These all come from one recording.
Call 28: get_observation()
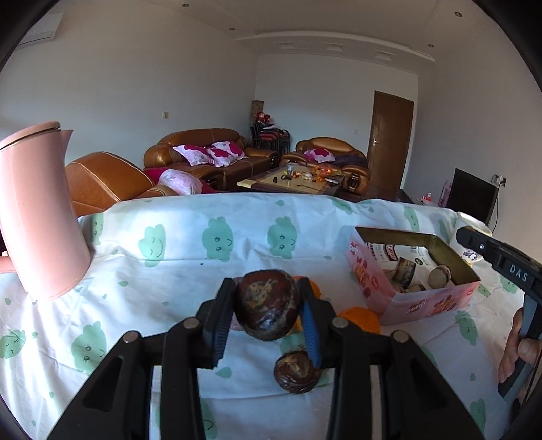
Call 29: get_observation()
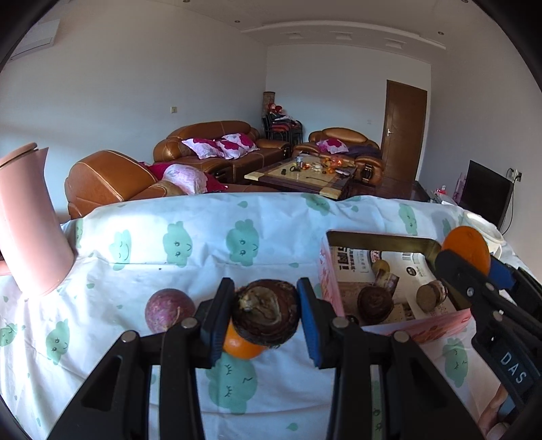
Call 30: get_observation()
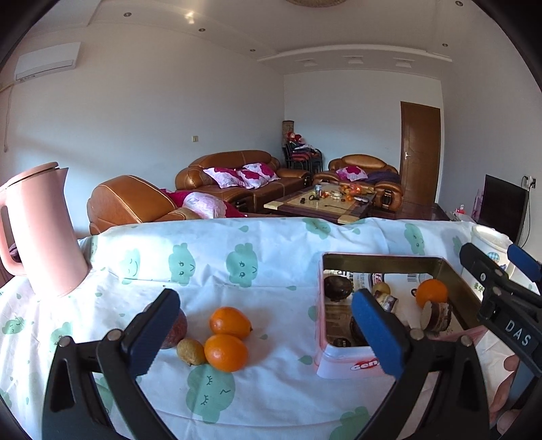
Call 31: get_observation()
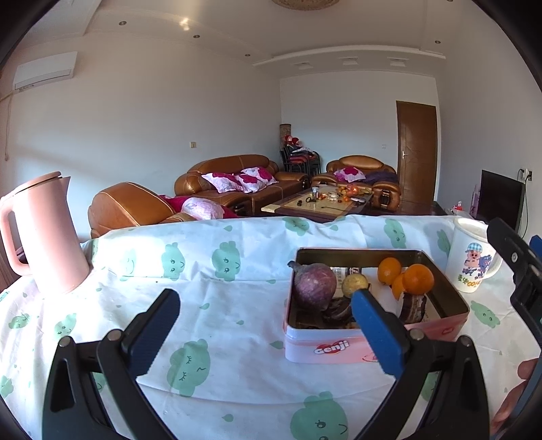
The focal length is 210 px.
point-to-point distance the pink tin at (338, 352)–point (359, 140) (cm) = 443.4
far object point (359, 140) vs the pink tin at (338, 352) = point (359, 140)
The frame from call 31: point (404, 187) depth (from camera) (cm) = 349.0
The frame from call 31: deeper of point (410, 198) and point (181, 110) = point (410, 198)
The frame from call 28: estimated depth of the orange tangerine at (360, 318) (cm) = 15.9
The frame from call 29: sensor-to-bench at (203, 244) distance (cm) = 27.2
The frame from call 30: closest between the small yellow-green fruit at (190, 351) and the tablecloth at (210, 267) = small yellow-green fruit
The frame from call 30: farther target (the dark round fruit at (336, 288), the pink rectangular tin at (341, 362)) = dark round fruit
